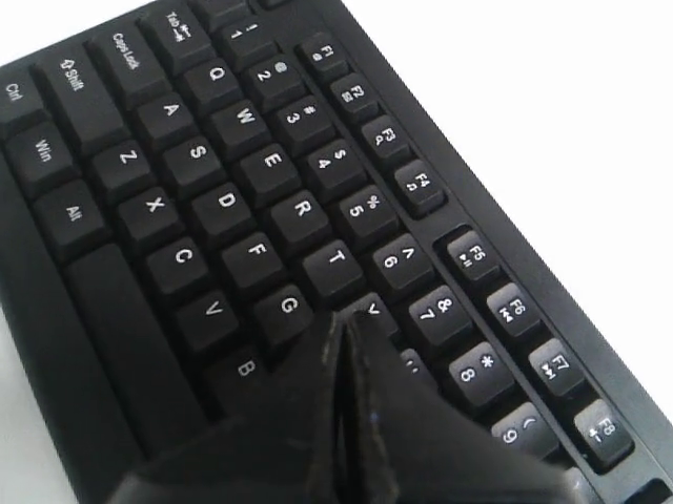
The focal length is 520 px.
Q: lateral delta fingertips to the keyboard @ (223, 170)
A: 3.6cm left
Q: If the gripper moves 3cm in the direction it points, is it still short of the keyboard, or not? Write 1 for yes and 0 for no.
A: 1
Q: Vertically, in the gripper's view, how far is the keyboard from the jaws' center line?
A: 3.4cm up
